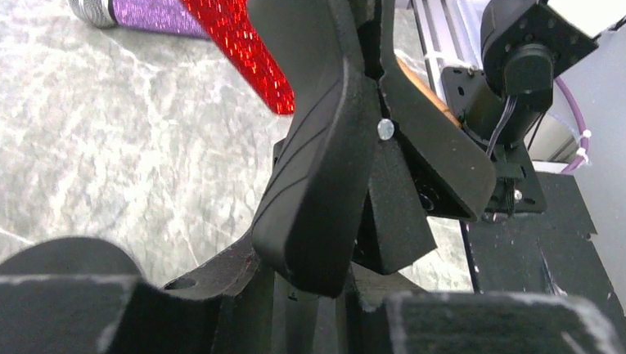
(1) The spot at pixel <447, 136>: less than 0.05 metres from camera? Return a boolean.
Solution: false
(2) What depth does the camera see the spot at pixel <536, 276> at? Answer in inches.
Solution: The spot at pixel <536, 276> sits about 11.2 inches away.
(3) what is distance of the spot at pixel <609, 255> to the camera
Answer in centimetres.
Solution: That's 29.8 centimetres.
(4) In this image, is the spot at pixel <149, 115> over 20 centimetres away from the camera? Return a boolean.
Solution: true
